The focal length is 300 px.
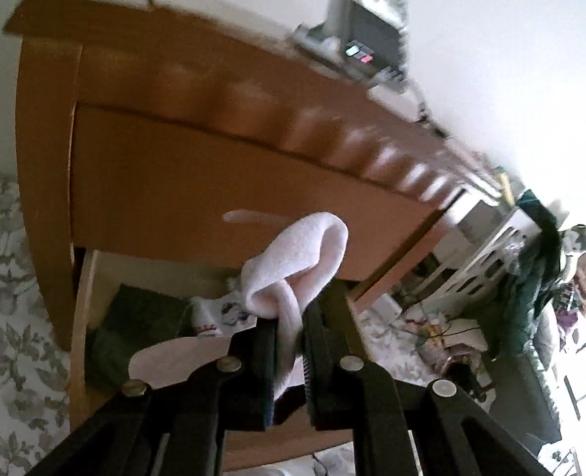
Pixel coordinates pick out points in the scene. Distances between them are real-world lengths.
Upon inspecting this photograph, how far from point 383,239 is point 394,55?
209 millimetres

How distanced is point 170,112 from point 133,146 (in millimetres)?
38

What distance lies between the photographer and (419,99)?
637 mm

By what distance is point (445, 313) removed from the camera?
94.8 centimetres

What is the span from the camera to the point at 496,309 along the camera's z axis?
0.876m

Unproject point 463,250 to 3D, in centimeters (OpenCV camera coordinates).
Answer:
(48.6, 3.8, 76.4)

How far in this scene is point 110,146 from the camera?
177 mm

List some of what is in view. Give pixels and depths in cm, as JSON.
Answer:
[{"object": "pale pink sock", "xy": [300, 264], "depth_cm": 10.8}]

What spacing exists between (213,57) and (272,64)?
0.033 meters

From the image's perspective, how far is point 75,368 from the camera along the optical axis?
0.635 feet

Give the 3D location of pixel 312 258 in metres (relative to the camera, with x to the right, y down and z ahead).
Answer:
(0.007, 0.007, 0.110)

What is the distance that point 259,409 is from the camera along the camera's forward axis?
0.220 ft

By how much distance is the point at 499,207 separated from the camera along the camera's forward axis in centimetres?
64.8

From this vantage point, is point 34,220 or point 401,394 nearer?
point 401,394

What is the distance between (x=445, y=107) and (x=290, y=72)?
69.7 cm

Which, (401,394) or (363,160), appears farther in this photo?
(363,160)

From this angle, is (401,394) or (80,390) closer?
(401,394)

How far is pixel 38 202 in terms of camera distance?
179mm
